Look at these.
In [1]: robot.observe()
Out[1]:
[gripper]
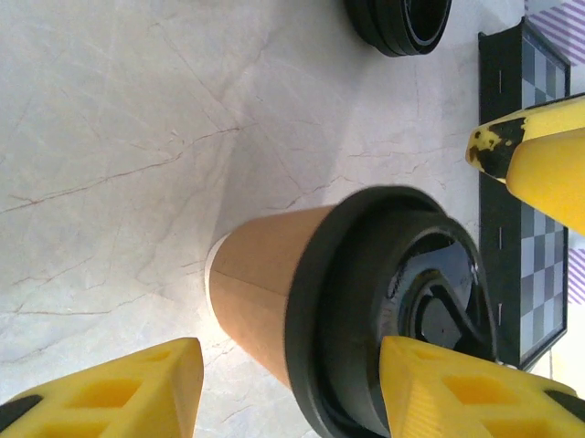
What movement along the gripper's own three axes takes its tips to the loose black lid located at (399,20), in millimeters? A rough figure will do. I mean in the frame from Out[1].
Looks like 67 millimetres to the right, 86 millimetres up and 175 millimetres forward.
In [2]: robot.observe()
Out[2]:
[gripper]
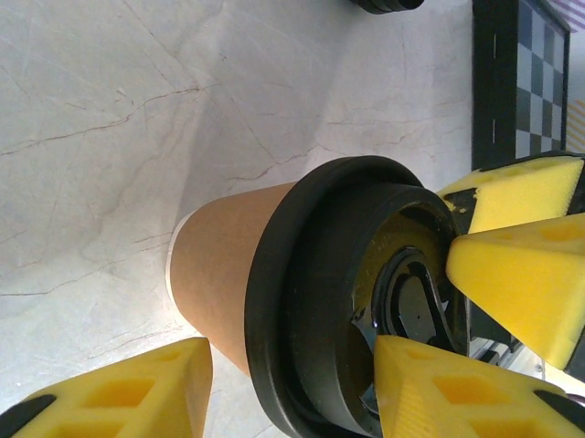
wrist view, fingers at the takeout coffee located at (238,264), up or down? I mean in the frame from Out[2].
Up, as the camera sees it.
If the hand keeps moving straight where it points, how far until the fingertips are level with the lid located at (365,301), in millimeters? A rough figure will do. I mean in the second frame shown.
Something like 6 millimetres.
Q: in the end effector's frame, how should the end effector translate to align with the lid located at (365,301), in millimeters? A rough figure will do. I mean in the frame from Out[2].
Just 19 millimetres to the right and 13 millimetres up.
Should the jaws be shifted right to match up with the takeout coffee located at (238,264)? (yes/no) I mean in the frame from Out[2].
No
